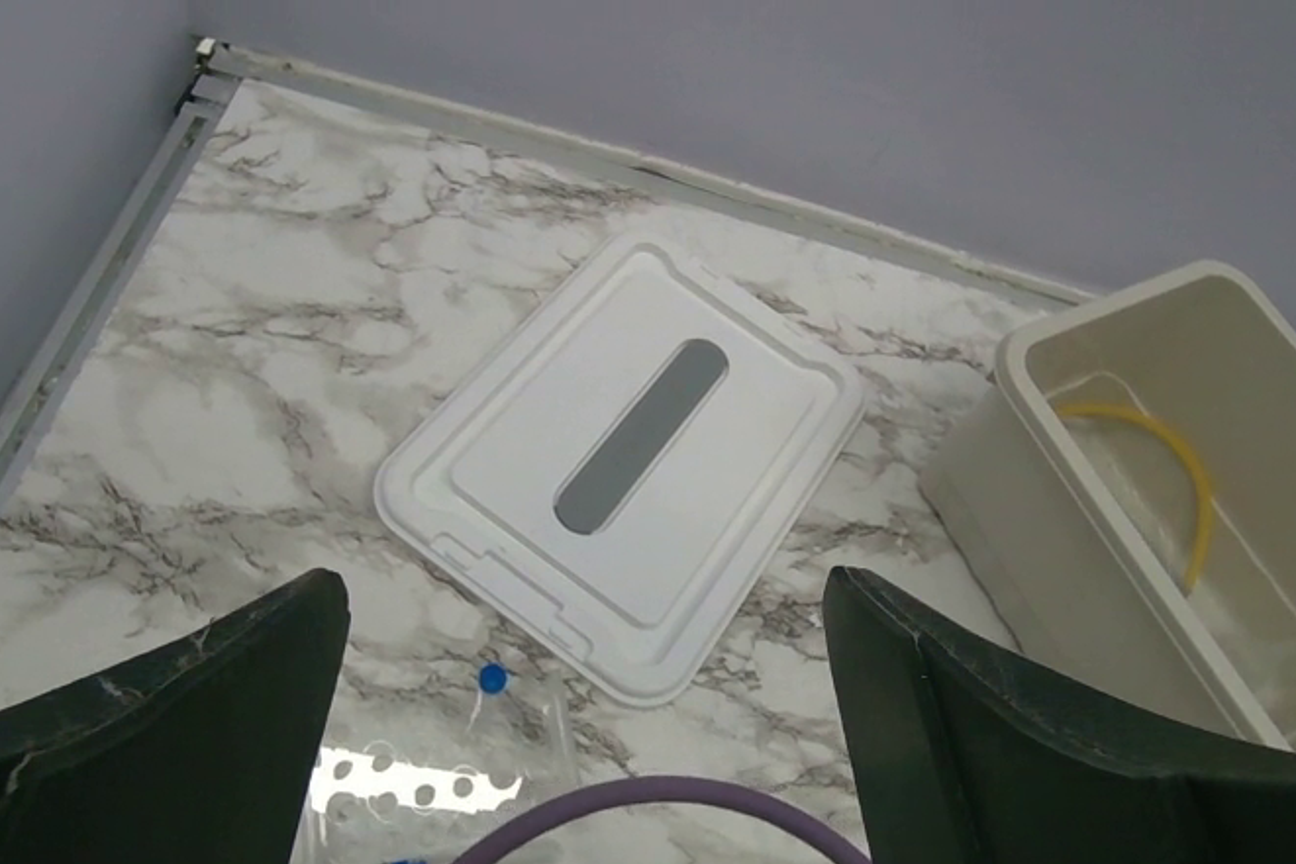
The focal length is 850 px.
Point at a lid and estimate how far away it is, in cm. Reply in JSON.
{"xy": [602, 480], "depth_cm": 51.4}
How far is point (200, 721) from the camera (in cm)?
9.5
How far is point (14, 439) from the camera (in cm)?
47.8
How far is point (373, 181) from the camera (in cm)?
59.2
